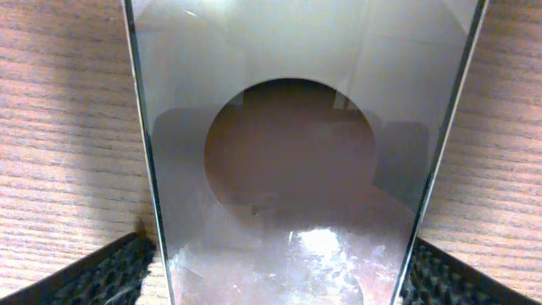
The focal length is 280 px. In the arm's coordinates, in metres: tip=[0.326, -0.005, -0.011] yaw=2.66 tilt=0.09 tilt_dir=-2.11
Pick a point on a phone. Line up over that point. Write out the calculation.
Phone: at (298, 91)
Where the gripper would land: (270, 250)
Offset right in the image ~ 0.007 m
Offset up in the image ~ 0.056 m
Image right, in the arm's axes = (cos(yaw), sin(yaw)) = (cos(2.66), sin(2.66)) = (-0.886, 0.463)
Image up, in the arm's axes = (-sin(yaw), cos(yaw)) = (-0.463, -0.886)
Move = offset right * image right + offset up * image up = 0.007 * (-0.886, 0.463) + 0.056 * (-0.463, -0.886) = (-0.032, -0.046) m
New position = tip + move = (0.326, -0.005) + (-0.032, -0.046) = (0.294, -0.051) m
Distance to move = sqrt((-0.032)**2 + (-0.046)**2) = 0.056 m
Lined up before moving (within 0.02 m)? 0.056 >= 0.02, so no
